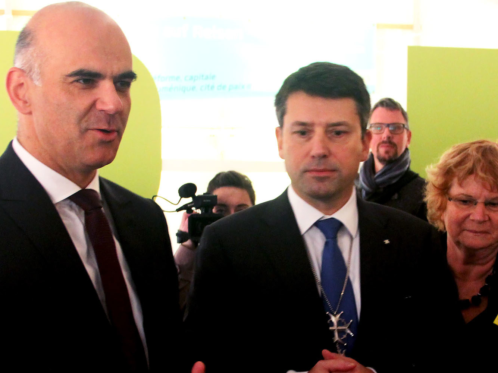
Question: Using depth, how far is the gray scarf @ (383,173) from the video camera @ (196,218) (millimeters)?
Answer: approx. 925 millimeters

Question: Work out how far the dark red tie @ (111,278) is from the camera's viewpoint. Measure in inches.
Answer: approx. 68.3 inches

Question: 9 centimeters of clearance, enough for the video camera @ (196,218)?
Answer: nope

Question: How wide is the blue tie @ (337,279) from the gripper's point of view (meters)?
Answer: approx. 0.067 meters

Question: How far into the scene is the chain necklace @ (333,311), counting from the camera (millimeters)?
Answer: approx. 2003 millimeters

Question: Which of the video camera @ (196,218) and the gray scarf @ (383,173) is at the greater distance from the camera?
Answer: the gray scarf

